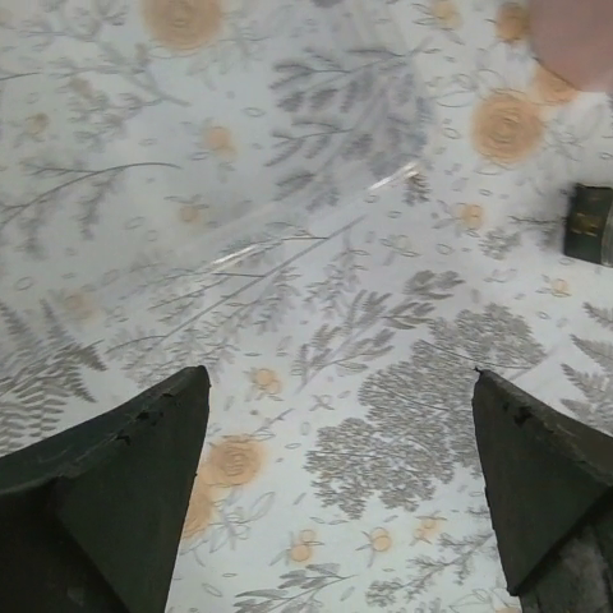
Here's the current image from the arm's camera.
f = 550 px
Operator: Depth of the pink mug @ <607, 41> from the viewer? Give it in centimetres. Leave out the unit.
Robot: 25.3
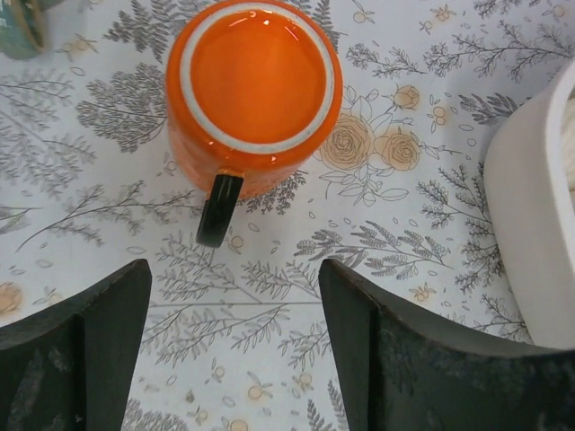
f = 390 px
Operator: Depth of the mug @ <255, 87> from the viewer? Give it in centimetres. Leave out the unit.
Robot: 17.3
